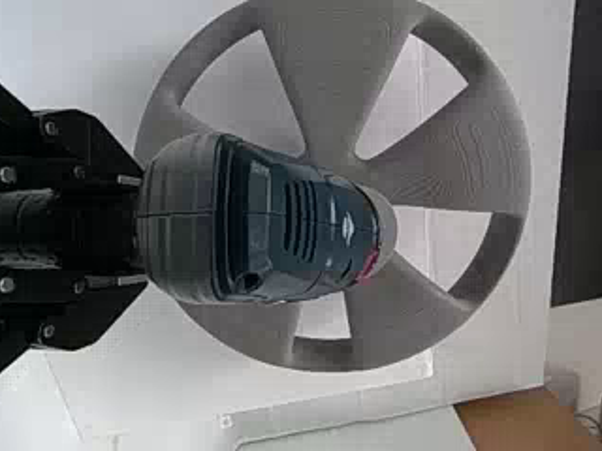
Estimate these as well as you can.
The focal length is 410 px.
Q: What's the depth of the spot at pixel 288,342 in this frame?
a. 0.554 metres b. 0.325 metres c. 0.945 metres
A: b
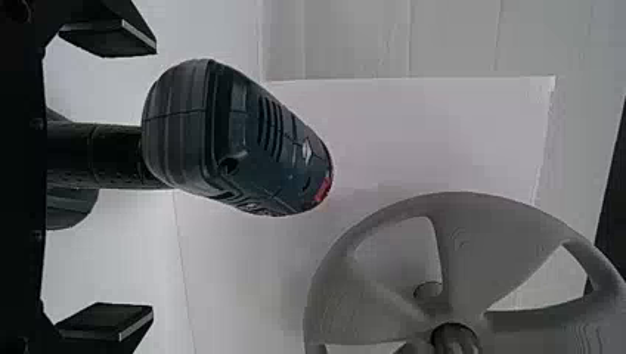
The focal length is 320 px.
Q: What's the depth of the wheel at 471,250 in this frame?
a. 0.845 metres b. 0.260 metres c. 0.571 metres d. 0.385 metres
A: b
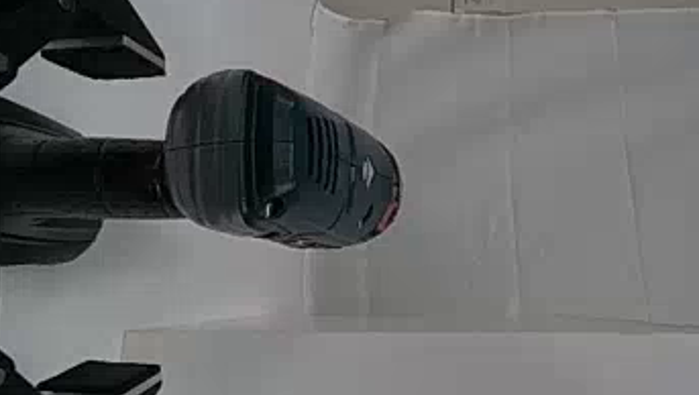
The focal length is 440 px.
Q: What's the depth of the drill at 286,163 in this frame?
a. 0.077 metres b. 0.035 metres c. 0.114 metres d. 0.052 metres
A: c
